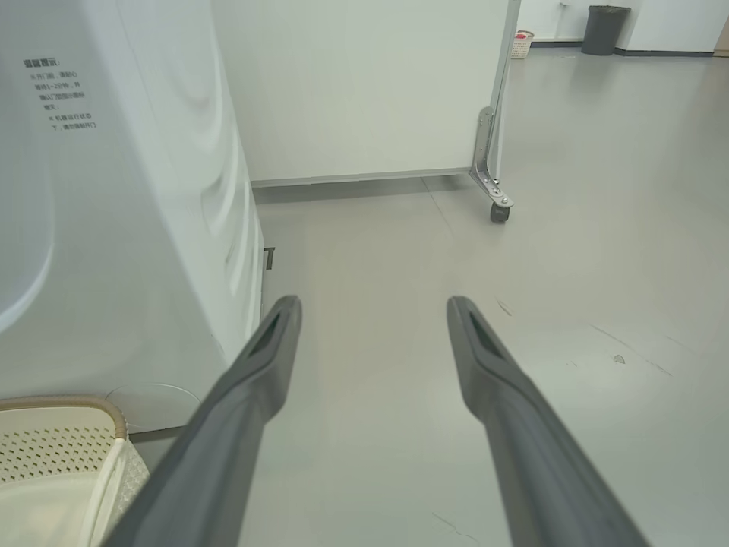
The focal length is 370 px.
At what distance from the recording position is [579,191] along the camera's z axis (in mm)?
1117

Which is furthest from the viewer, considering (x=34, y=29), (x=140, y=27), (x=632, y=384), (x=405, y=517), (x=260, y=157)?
(x=260, y=157)

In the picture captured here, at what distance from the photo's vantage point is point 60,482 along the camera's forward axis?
457mm

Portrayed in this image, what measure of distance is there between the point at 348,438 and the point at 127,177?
427 millimetres

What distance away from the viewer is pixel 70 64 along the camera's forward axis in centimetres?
24.3

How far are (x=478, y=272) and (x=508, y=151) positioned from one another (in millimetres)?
750

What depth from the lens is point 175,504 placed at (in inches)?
2.14

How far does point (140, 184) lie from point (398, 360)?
1.546 feet

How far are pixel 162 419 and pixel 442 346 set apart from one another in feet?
1.497

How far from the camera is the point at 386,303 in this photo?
0.752 m

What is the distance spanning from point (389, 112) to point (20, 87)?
2.604 feet

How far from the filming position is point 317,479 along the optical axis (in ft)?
1.573

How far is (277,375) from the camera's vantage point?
8.8 centimetres

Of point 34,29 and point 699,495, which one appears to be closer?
point 34,29

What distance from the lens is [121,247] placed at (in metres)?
0.323

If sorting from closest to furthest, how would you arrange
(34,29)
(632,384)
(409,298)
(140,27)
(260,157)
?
(34,29)
(140,27)
(632,384)
(409,298)
(260,157)

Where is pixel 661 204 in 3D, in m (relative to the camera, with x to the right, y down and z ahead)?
(0.832, -0.193, 1.045)

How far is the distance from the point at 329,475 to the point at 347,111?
79.0cm

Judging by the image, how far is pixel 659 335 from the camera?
666 millimetres

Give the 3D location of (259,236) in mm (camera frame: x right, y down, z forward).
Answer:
(-237, -83, 837)

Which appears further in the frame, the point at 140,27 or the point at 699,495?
the point at 699,495

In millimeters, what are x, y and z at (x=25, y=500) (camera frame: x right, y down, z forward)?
(-450, 299, 441)

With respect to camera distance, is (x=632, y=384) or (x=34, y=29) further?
(x=632, y=384)
